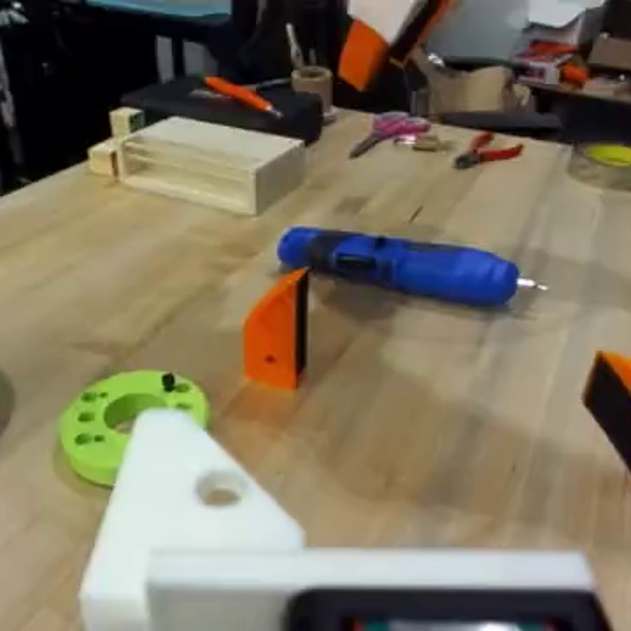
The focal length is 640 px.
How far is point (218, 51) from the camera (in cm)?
169.4
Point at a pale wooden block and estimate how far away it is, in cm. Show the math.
Position in the image: (225, 167)
Opposite edges: (120, 148), (299, 182)
Span in the image = √((299 − 120)² + (182 − 148)²) = 182 px
Physical span ≈ 21.0 cm
Distance = focal length × physical span / span in the image = 640 × 21.0 / 182 = 73.8 cm
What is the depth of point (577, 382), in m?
0.453
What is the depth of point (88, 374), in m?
0.450
